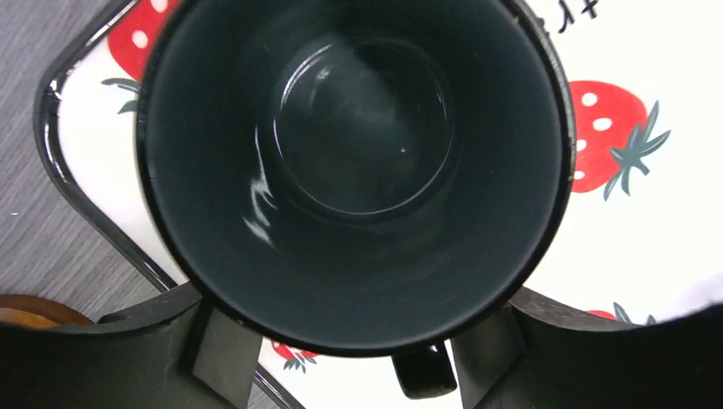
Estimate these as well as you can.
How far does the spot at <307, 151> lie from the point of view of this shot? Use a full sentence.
From the lens, the spot at <307, 151> is about 14.8 cm away.
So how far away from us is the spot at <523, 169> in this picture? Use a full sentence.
From the lens, the spot at <523, 169> is about 9.1 cm away.
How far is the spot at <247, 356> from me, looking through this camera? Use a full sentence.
The spot at <247, 356> appears at a camera distance of 11.2 cm.
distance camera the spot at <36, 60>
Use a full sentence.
The spot at <36, 60> is at a depth of 15.5 cm.
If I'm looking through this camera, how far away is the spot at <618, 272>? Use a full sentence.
The photo places the spot at <618, 272> at a depth of 17.7 cm.
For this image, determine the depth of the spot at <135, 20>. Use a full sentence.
The distance between the lens and the spot at <135, 20> is 14.1 cm.
